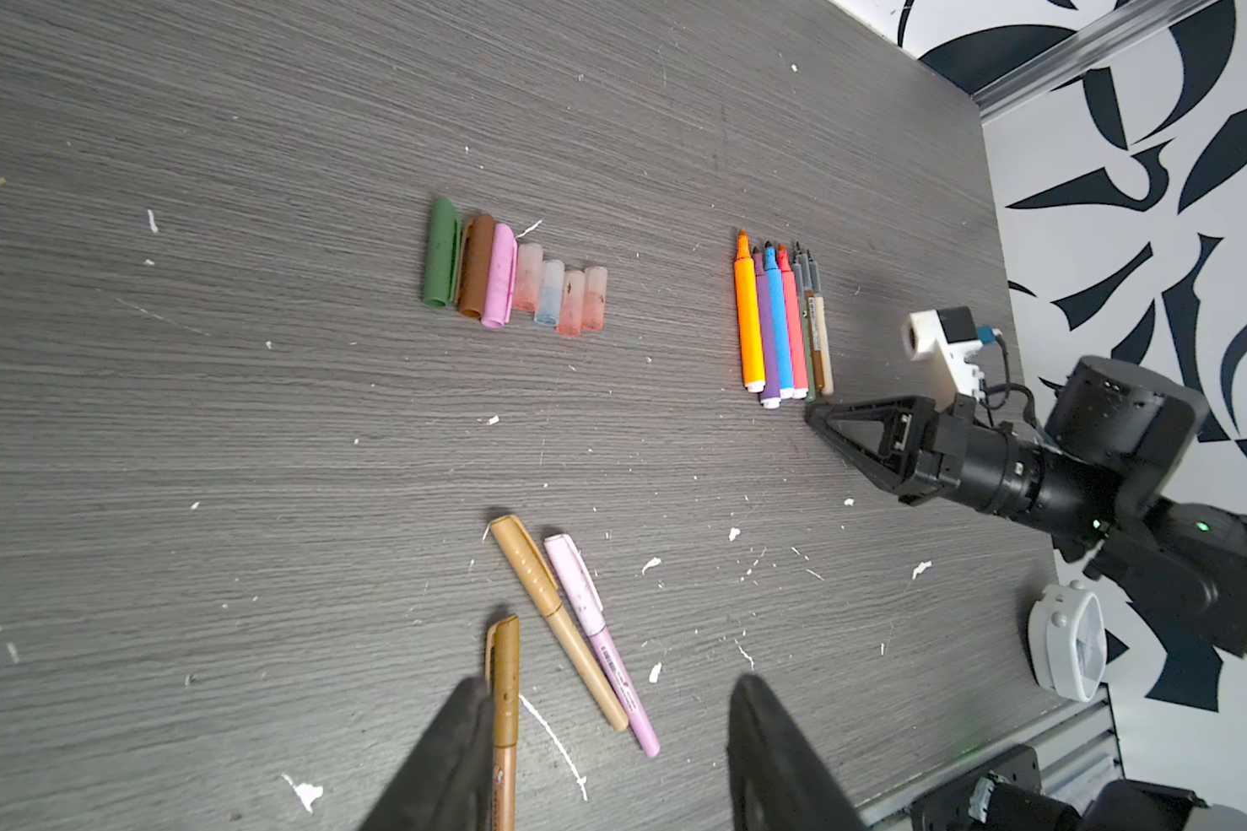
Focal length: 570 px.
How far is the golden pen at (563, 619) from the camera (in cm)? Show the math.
Actual size ≈ 13.7 cm
Edges: (500, 517), (628, 724)
Size in the image = √((628 - 500)² + (724 - 517)²) = 243 px
Depth = focal length · actual size / size in the image = 570 · 13.7 / 243 = 32.1 cm
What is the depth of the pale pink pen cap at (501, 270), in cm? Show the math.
Actual size ≈ 5.9 cm
Edges: (494, 328), (508, 226)
Size in the image = √((508 - 494)² + (328 - 226)²) = 103 px
Depth = focal length · actual size / size in the image = 570 · 5.9 / 103 = 32.7 cm
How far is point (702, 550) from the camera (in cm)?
38.9
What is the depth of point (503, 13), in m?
0.38
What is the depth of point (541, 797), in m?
0.30
